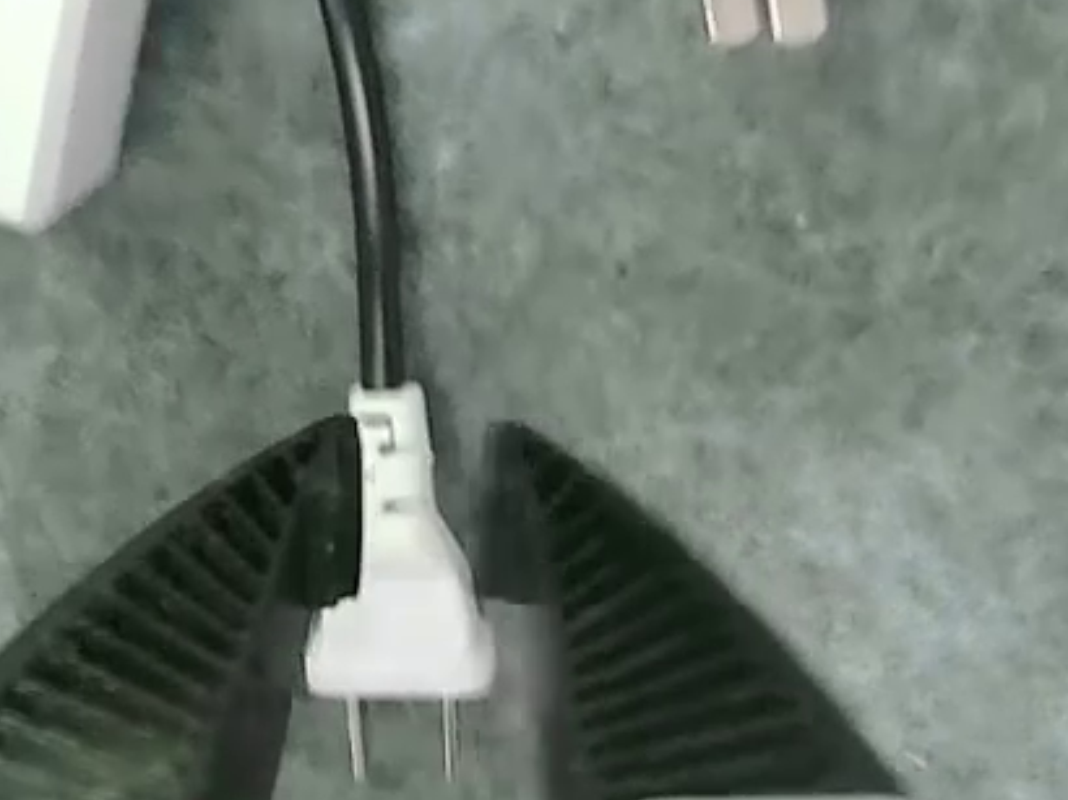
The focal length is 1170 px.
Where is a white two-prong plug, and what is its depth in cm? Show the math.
Position in the image: (412, 637)
Endpoints: (399, 386), (399, 699)
Size in the image = 699 - 386 = 313 px
Physical size ≈ 3.9 cm
Distance from the camera = focal length * physical size / size in the image = 1170 * 3.9 / 313 = 14.6 cm
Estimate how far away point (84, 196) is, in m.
0.15
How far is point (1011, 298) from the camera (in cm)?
14.5
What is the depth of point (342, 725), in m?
0.17
